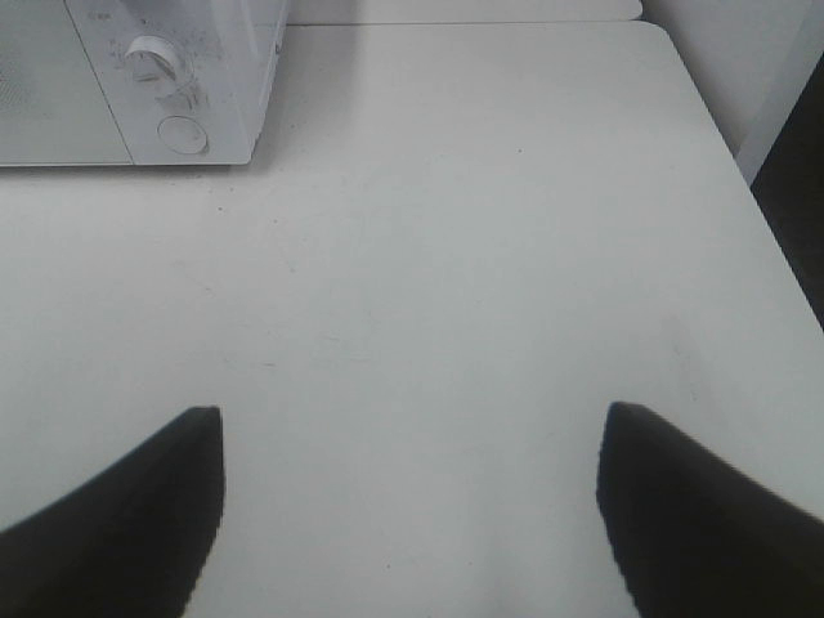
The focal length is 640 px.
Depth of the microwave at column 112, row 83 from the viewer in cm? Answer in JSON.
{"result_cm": 45.9}
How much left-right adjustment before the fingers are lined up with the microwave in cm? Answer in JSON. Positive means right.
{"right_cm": -20.4}
